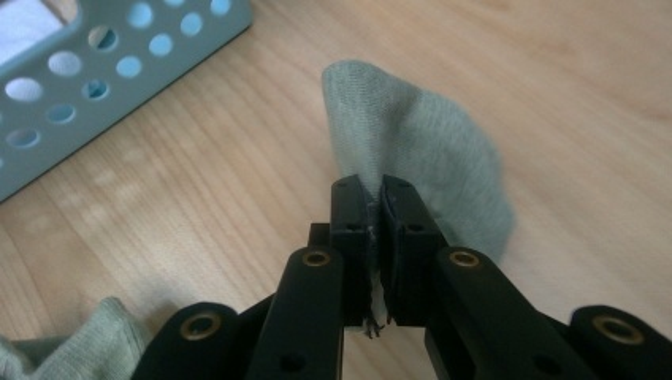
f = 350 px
So which is further, the grey-green sock at column 428, row 143 or the point at column 286, row 140? Reply in plain English.
The point at column 286, row 140 is further.

I need to know: is the point at column 105, row 355 nearer the camera than the point at column 588, row 162 is? Return a boolean.
true

State how much farther from the camera the point at column 552, row 97 is than the point at column 441, row 363. Give it in cm. Reply in plain English.
Estimated 8.4 centimeters.

Checking: how far is the point at column 286, row 140 from the grey-green sock at column 428, row 143, in cm? Reply in plain English.
About 6.0 centimeters apart.

Find the real distance, not the image one, between the point at column 588, row 162 and the point at column 645, row 193. Give it in cm. Reply in plain English.
Approximately 2.4 centimeters.

Please give distance of the point at column 105, row 355 from the point at column 441, row 363. Give it in cm. Reply in plain English.
Straight line: 8.8 centimeters.

